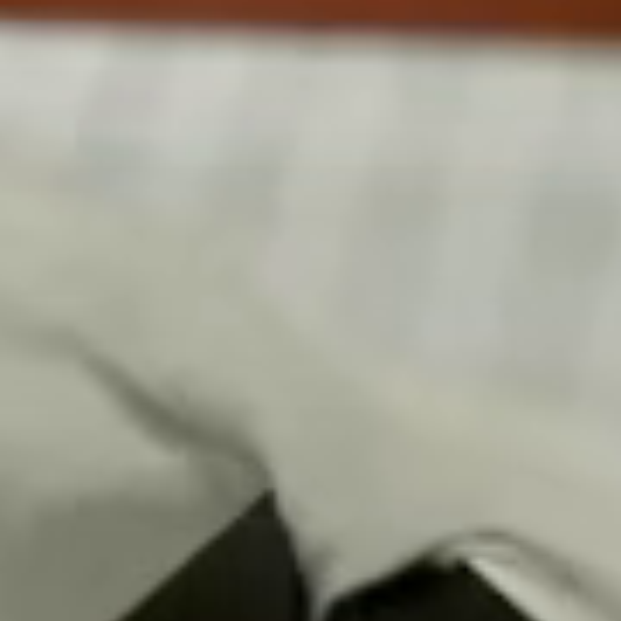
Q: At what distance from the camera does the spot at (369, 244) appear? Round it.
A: 26 inches
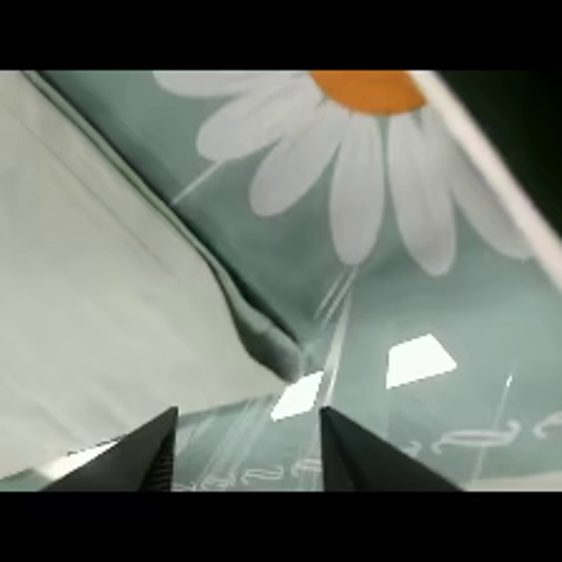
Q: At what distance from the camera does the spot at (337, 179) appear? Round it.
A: 6 inches
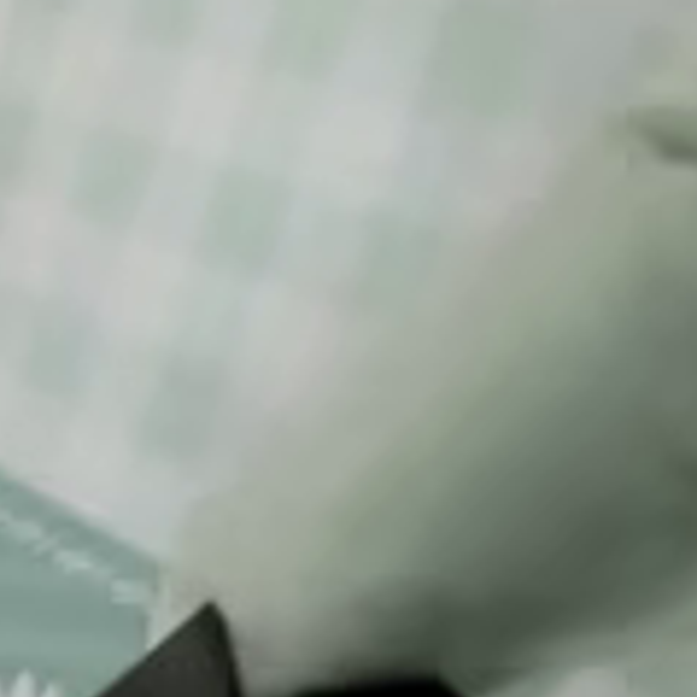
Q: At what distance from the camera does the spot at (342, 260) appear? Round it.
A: 20 inches
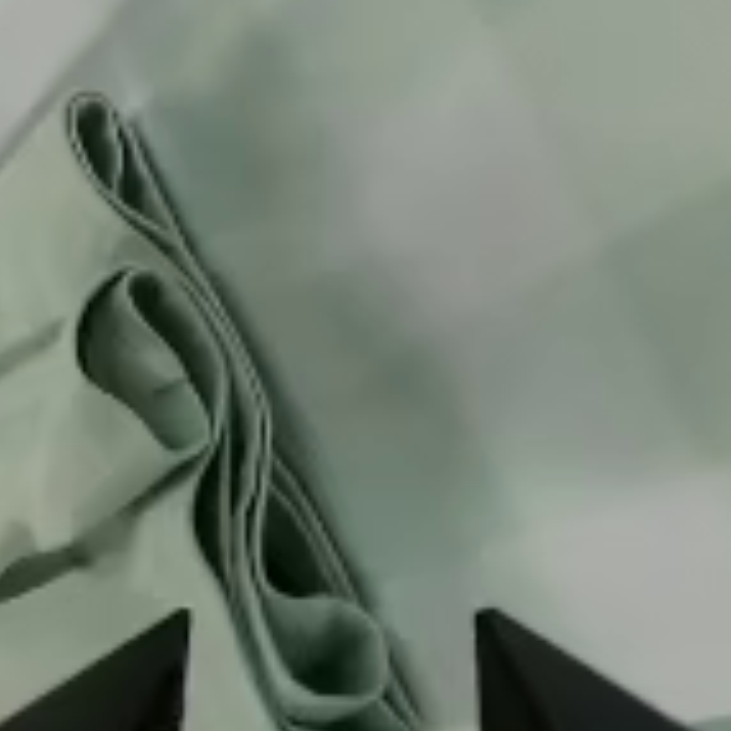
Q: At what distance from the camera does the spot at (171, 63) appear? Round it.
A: 10 inches
